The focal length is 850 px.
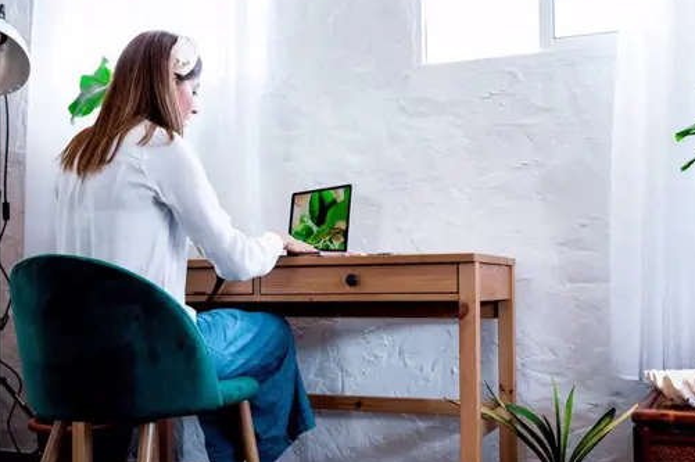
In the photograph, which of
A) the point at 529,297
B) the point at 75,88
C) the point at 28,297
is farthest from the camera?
the point at 75,88

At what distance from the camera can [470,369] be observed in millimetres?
1978

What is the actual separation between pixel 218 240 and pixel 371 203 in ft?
2.77

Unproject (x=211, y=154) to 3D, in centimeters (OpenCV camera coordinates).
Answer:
(-44, -25, 277)

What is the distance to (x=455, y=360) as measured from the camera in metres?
2.52

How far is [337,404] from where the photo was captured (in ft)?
8.34

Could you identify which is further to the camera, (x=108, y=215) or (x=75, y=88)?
(x=75, y=88)

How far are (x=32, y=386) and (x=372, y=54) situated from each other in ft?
4.82

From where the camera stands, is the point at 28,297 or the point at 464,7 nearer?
the point at 28,297

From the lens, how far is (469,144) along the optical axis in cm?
254

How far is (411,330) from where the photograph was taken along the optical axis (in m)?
2.58

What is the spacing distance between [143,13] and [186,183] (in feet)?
4.19

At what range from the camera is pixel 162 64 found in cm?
201

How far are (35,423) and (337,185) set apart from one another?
1172 mm

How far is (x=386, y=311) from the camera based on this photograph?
8.47ft

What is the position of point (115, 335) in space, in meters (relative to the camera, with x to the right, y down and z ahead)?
(-0.44, 0.20, 1.64)

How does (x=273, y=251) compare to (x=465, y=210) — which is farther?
(x=465, y=210)

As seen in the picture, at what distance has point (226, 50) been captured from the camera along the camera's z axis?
9.18 ft

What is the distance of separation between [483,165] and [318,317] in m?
0.71

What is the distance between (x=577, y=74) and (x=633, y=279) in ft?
2.08

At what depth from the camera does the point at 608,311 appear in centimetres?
232

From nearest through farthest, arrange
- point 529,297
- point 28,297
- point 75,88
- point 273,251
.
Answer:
point 28,297 → point 273,251 → point 529,297 → point 75,88

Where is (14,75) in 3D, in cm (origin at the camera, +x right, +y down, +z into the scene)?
(-113, -53, 294)
